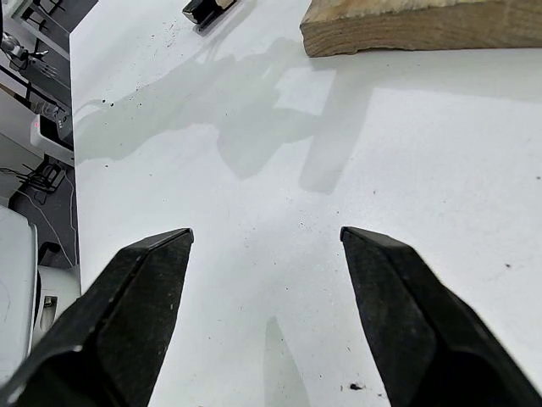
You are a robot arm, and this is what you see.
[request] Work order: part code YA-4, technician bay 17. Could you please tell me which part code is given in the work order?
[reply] The part code is YA-4.
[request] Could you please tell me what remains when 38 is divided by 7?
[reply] The remainder is 3.
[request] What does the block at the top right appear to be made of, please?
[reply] Most likely wood.
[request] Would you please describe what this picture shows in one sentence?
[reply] Two black gripper fingers reach over a scuffed white surface, with a brown block partly in view at the upper right, a small dark object at the top, and some equipment and cables off to the left.
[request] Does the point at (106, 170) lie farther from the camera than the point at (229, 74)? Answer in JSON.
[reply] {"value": true}
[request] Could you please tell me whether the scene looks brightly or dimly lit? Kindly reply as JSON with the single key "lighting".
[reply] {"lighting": "bright"}
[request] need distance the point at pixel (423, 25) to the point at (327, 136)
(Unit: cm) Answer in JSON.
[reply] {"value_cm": 6.8}
